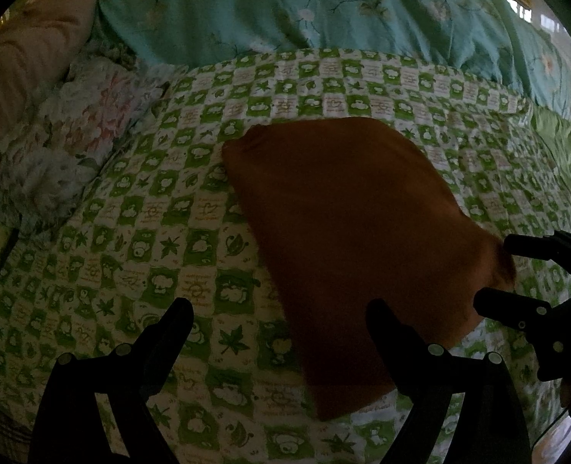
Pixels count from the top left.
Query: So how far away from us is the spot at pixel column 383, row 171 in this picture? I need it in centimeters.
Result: That's 22.8 cm.
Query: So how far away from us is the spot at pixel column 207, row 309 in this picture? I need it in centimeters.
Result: That's 19.7 cm.
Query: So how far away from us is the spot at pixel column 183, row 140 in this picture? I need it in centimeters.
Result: That's 31.6 cm.
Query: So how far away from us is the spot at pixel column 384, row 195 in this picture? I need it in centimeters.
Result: That's 21.3 cm.
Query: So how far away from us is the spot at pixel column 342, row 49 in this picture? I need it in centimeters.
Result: That's 33.4 cm.
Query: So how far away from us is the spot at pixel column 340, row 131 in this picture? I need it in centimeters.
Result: That's 25.9 cm.
